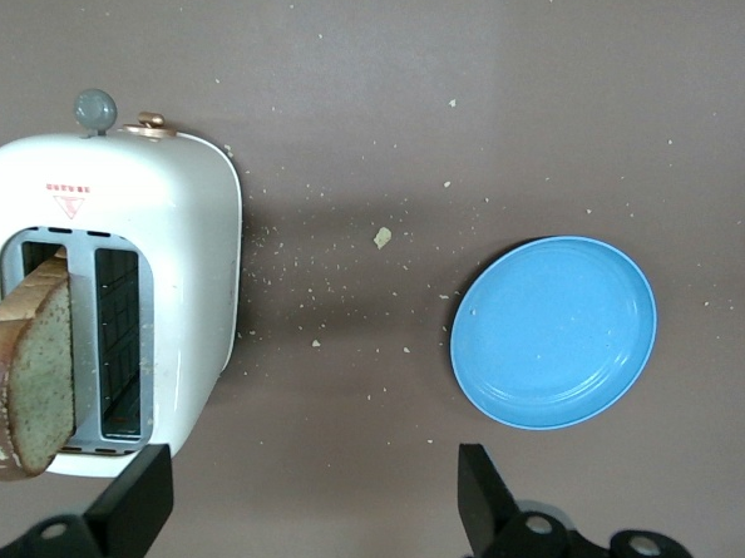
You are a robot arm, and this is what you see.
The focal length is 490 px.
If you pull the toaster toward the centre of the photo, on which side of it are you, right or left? Right.
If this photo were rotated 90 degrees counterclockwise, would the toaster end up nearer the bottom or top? Bottom.
